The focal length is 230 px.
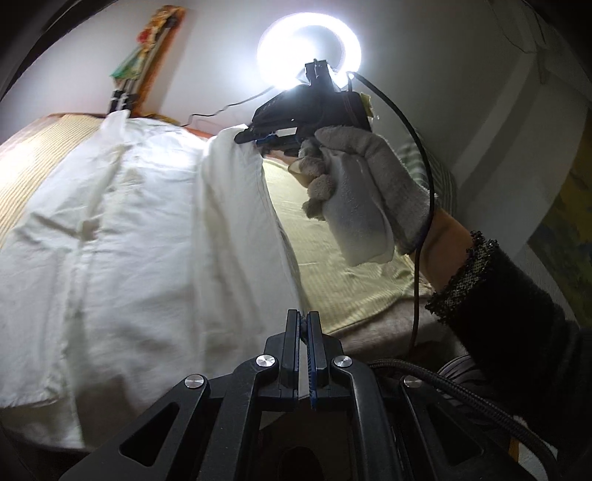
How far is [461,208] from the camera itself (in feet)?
3.568

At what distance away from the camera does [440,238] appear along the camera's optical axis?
0.175m

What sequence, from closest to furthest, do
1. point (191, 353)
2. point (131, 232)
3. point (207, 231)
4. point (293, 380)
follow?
point (293, 380) → point (191, 353) → point (131, 232) → point (207, 231)

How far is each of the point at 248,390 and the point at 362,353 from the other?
0.214 meters

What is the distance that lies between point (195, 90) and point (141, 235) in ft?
1.701

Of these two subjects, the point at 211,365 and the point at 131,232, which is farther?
the point at 131,232

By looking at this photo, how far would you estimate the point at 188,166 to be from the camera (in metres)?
0.326

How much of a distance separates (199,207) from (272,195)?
0.183 meters

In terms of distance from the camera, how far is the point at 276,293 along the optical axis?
17.0 centimetres

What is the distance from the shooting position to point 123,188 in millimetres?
203

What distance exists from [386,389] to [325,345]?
0.034 metres

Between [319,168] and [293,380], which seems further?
[319,168]

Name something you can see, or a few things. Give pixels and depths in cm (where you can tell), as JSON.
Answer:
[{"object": "ring light", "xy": [309, 52]}, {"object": "white shirt", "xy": [141, 229], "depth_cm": 18.3}, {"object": "striped bed sheet", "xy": [333, 259], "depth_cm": 34.5}, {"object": "striped pillow", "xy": [440, 174], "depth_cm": 91.8}]

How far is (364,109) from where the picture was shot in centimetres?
17.4

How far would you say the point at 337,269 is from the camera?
32.9 cm

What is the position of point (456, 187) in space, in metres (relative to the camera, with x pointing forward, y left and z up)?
(1.026, -0.906, 0.381)

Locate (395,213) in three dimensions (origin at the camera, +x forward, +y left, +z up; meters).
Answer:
(0.177, -0.082, 0.034)

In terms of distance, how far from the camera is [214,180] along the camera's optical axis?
26.3 centimetres
